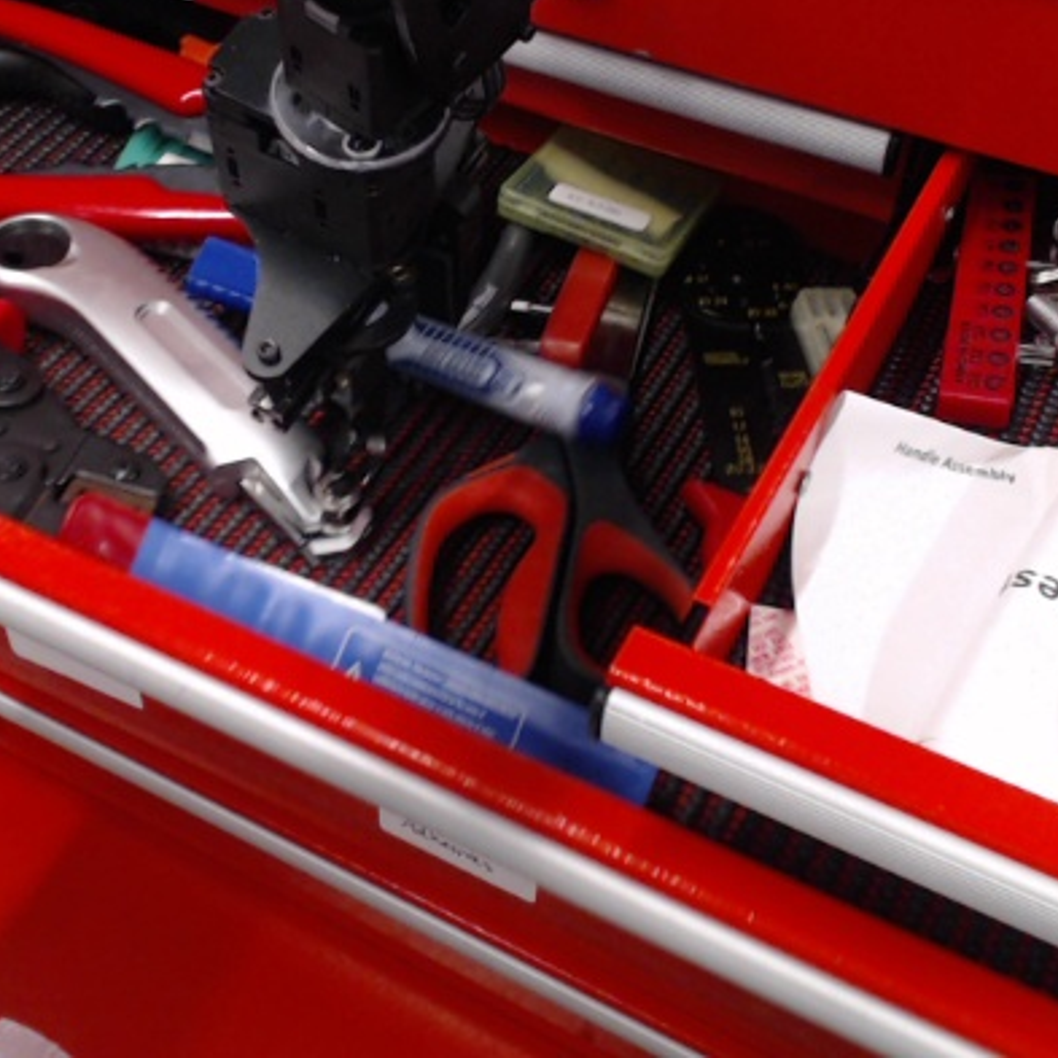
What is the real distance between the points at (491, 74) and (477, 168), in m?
0.09
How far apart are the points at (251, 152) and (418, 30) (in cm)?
7.1
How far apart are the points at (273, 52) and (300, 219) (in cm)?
3.9
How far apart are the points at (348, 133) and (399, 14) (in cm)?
4.7
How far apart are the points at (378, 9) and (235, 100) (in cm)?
4.9
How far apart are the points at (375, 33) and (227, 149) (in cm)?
6.5
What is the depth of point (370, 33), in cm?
31.5
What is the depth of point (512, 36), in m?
0.34
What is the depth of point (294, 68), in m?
0.34
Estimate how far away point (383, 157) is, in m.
0.34
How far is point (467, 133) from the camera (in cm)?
40.4
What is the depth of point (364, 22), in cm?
31.7
